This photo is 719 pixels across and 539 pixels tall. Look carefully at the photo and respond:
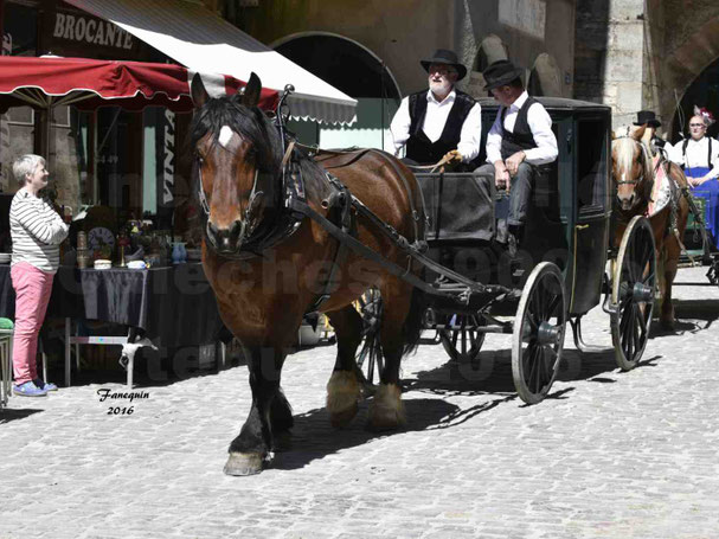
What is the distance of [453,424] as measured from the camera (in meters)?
8.36

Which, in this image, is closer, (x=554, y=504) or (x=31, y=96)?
(x=554, y=504)

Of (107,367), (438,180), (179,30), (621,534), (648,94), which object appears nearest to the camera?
(621,534)

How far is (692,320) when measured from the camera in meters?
14.6

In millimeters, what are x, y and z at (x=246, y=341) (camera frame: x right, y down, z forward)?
(-551, 354, 7076)

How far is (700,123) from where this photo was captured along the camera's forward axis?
15159 millimetres

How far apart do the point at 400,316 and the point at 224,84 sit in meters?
3.10

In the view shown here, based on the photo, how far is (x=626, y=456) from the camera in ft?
24.2

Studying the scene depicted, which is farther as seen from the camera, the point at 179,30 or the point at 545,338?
the point at 179,30

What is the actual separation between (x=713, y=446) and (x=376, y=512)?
2431mm

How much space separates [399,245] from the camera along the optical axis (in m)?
7.93

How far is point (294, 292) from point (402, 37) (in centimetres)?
1183

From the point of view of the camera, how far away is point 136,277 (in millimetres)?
9688

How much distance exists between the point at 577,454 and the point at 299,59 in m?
12.1

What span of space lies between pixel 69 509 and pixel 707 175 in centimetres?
1014

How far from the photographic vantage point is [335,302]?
25.3ft

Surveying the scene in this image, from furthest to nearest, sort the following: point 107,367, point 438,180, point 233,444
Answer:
point 107,367 → point 438,180 → point 233,444

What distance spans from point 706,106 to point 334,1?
14.3 metres

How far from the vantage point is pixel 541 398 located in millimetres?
9153

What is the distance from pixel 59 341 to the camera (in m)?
10.5

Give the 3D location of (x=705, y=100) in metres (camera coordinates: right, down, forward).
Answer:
(7.10, -3.47, 29.57)

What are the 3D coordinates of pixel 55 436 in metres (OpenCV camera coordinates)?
(-1.66, 0.91, 7.88)

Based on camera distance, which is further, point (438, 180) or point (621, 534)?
point (438, 180)
